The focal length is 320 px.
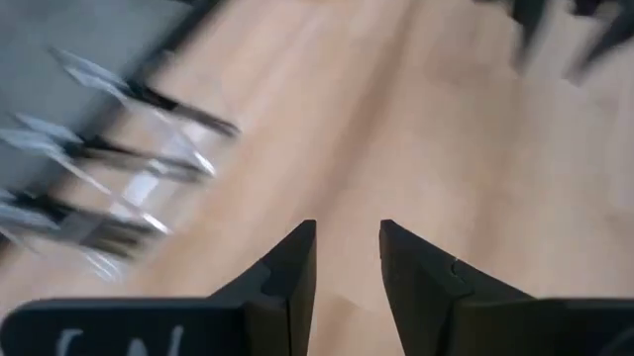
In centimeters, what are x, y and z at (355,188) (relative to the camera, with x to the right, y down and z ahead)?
(3.2, 0.7, 29.4)

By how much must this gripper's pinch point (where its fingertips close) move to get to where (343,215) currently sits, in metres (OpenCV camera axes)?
(0.011, 0.011, 0.174)

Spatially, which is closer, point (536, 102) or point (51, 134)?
point (536, 102)

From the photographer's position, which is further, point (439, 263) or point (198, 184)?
point (198, 184)

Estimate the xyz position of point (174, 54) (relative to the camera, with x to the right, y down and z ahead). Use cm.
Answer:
(-18.3, -16.0, 40.3)

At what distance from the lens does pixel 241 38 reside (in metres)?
0.412

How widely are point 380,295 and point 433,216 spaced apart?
0.081m

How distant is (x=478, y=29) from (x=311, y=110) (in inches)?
8.89

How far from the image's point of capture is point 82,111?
369mm

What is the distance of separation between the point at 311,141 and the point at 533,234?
210 mm

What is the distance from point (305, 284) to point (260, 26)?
1.370ft

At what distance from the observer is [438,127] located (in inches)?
12.49

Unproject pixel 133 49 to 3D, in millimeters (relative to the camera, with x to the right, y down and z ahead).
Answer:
(-247, -174, 421)

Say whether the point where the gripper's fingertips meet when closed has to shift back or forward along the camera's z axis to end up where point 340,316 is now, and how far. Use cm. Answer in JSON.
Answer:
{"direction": "forward", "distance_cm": 13.5}

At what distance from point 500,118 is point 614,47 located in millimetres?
121

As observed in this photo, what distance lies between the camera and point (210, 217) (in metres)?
0.295

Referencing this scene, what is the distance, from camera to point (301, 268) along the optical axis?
7.3 centimetres

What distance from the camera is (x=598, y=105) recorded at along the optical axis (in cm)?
31.1

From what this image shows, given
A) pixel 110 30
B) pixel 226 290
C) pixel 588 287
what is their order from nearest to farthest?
pixel 226 290
pixel 588 287
pixel 110 30

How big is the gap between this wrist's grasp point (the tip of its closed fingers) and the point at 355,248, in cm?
16.4

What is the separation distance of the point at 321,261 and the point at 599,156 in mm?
266

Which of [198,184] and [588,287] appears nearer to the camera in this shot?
[588,287]

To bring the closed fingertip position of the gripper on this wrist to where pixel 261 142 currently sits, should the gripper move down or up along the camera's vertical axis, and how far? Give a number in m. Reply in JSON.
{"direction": "up", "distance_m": 0.058}

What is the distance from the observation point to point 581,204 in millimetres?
267

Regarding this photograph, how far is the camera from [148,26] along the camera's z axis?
0.446 metres

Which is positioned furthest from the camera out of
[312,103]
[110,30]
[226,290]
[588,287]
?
[110,30]

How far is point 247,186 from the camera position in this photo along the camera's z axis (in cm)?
30.7
